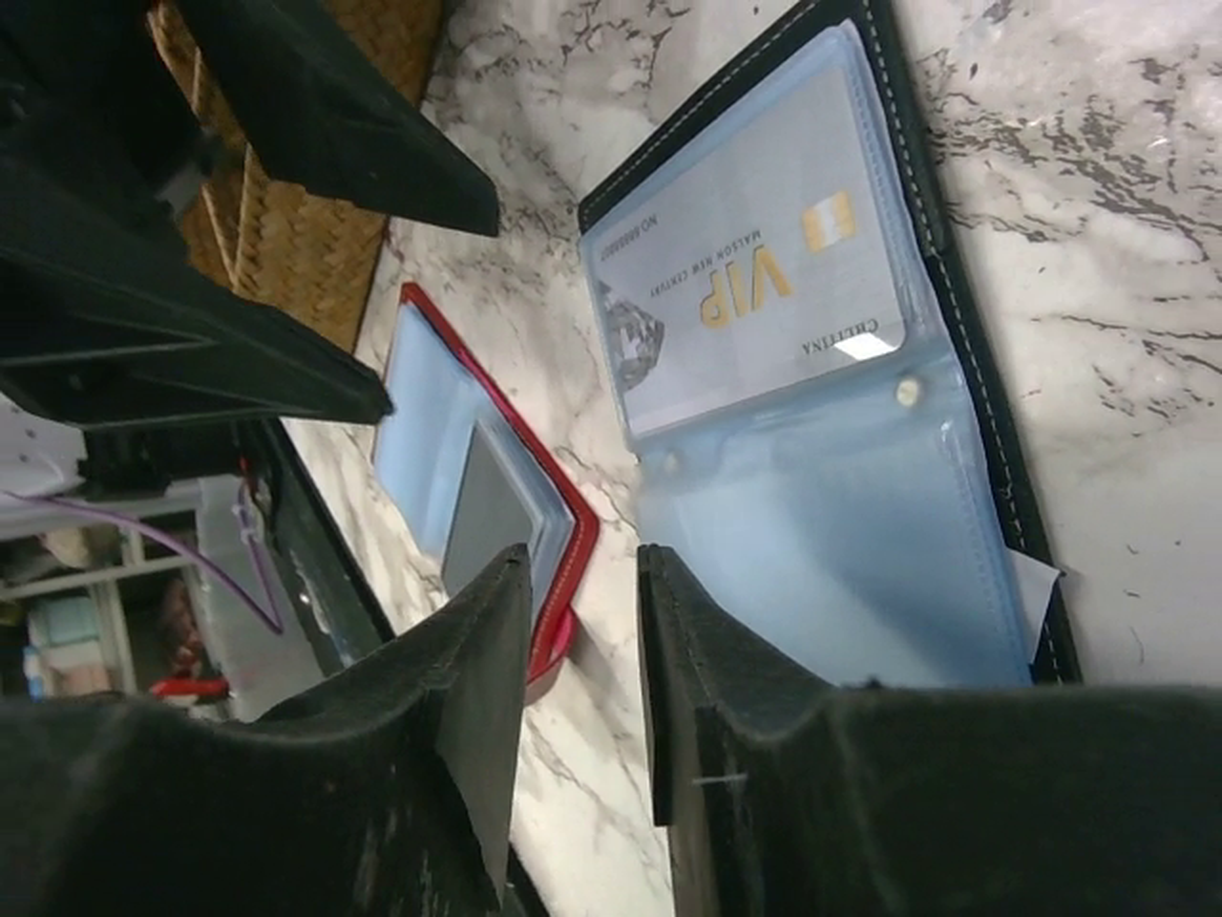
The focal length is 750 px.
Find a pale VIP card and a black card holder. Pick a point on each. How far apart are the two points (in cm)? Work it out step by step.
Pale VIP card: pixel (745, 285), depth ~ 16.1 cm
Black card holder: pixel (1020, 516), depth ~ 12.9 cm
Difference in the image plane ~ 6.4 cm
Depth difference = 16.1 - 12.9 = 3.2 cm
Distance = sqrt(difference in the image plane**2 + depth difference**2) = sqrt(6.4**2 + 3.2**2) = 7.2 cm
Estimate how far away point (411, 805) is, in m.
0.067
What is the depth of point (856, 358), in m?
0.141
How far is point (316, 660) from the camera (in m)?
0.583
